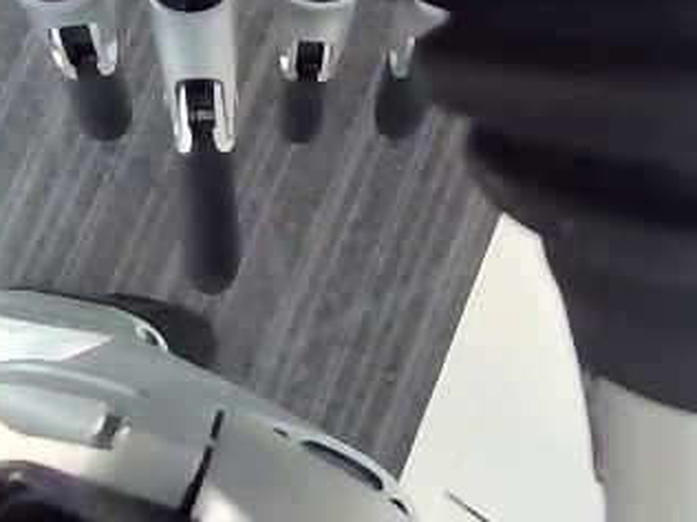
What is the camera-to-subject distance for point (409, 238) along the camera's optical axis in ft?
2.191

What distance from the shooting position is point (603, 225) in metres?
0.064

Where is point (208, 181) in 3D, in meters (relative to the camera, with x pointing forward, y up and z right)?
(0.196, 0.024, -0.041)

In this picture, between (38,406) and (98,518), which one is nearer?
(98,518)

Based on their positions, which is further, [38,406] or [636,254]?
[38,406]

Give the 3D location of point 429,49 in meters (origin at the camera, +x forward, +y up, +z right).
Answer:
(0.068, 0.022, 0.009)

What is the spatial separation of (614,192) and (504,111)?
0.041ft

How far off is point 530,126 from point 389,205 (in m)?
0.600

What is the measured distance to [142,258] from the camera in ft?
2.014

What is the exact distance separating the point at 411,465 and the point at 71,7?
23.52 inches

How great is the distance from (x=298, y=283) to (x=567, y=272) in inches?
22.96

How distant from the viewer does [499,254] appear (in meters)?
0.642

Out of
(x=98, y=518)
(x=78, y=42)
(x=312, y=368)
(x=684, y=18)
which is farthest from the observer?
(x=312, y=368)

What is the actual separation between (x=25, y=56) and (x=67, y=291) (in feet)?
0.707

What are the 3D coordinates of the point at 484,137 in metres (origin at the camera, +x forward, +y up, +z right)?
(0.073, 0.014, 0.015)

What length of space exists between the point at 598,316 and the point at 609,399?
0.014m

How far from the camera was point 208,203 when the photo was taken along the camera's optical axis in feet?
0.658

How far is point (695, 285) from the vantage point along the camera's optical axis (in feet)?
0.205

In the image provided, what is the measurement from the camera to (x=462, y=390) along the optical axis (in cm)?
61.4

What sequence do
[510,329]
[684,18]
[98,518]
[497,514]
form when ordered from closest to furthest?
[684,18] < [98,518] < [497,514] < [510,329]

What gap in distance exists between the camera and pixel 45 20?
0.450 feet

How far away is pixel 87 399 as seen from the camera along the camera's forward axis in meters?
0.127

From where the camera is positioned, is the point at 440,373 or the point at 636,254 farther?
the point at 440,373
